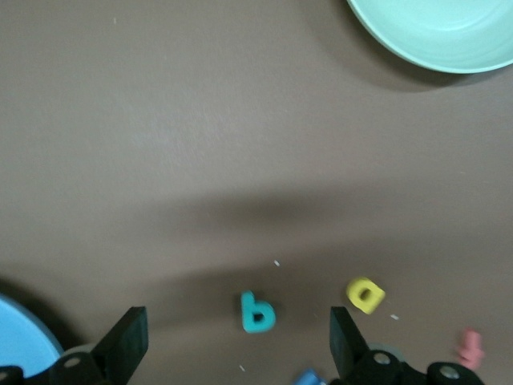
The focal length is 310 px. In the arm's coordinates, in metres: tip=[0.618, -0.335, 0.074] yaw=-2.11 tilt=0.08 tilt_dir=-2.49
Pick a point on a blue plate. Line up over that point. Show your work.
Blue plate: pixel (457, 36)
Going straight down, the gripper lands at: (237, 262)
Error right in the picture ≈ 0.175 m
Error up in the picture ≈ 0.172 m
Picture right, in the arm's axes = (cos(yaw), sin(yaw)) = (cos(-2.11), sin(-2.11)) = (-0.513, -0.858)
Picture up, in the arm's axes = (-sin(yaw), cos(yaw)) = (0.858, -0.513)
Move = error right * picture right + error up * picture up = 0.175 * (-0.513, -0.858) + 0.172 * (0.858, -0.513) = (0.058, -0.238) m
Target = tip + move = (0.618, -0.335) + (0.058, -0.238) = (0.676, -0.573) m
Distance to move = sqrt(0.058^2 + (-0.238)^2) = 0.245 m
Lined up already (within 0.02 m)? 0.245 >= 0.02, so no
